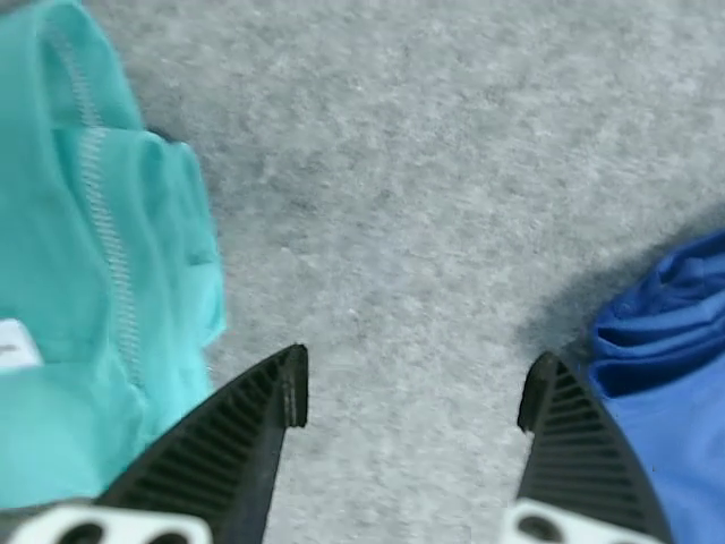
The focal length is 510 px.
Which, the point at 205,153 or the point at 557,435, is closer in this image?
the point at 557,435

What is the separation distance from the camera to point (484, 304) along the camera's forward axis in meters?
0.209

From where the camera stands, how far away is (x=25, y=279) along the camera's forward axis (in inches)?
5.90

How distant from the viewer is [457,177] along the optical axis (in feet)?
0.660

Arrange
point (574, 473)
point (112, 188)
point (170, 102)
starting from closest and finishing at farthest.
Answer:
point (574, 473), point (112, 188), point (170, 102)

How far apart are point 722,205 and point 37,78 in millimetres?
254

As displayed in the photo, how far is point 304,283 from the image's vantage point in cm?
19.9

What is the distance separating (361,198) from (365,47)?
0.056m

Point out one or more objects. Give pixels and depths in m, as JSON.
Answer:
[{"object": "blue shirt", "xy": [670, 374], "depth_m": 0.185}]

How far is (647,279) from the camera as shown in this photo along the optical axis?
0.211 metres

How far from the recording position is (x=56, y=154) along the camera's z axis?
0.148 metres

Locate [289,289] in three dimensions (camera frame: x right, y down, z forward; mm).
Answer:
(-26, 9, 198)

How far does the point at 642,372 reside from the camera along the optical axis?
0.187 m

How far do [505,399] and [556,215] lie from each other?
0.078 meters

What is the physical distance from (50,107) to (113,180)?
1.11 inches

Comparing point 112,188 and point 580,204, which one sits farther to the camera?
point 580,204

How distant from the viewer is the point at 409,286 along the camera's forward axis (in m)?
0.204

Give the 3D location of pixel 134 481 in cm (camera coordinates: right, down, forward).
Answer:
(-3.5, 3.4, 8.1)
